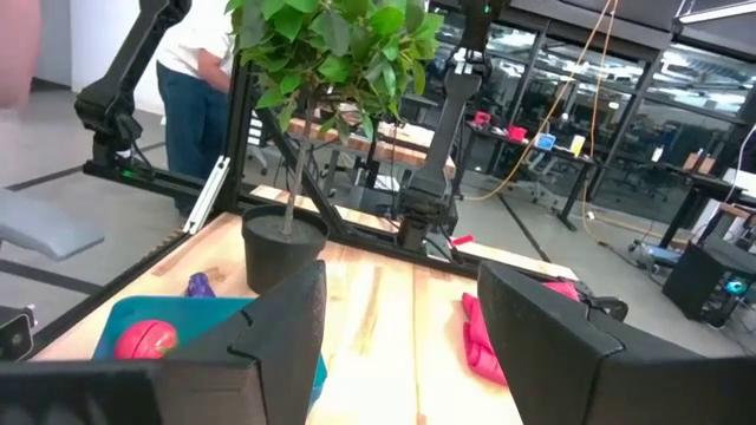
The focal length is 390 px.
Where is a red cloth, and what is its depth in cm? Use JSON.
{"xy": [478, 350], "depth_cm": 51.3}
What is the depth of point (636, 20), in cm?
386.6
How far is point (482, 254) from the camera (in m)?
0.832
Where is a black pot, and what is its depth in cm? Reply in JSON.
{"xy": [277, 255], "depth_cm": 48.7}
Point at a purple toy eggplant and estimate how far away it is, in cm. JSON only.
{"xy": [203, 288], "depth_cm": 46.9}
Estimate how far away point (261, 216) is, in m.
0.560
